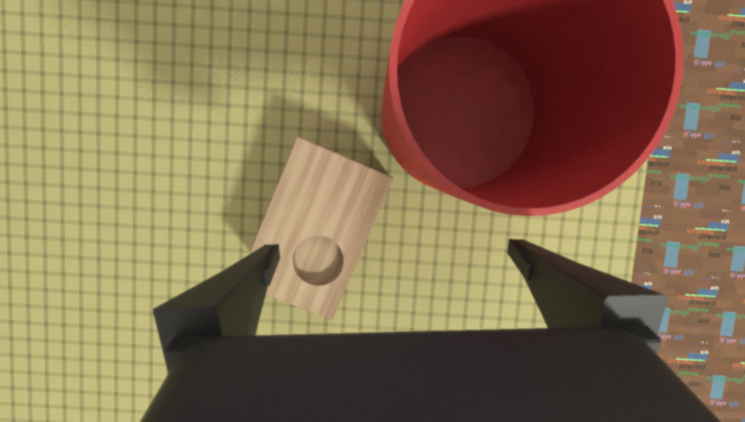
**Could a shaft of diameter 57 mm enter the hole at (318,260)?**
nope

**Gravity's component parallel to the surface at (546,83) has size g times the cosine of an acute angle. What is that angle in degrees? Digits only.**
1

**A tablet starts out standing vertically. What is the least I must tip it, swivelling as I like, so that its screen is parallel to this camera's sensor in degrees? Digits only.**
84

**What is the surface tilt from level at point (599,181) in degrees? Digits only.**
90

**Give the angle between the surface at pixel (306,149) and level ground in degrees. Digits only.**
0

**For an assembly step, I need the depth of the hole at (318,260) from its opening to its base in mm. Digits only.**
8

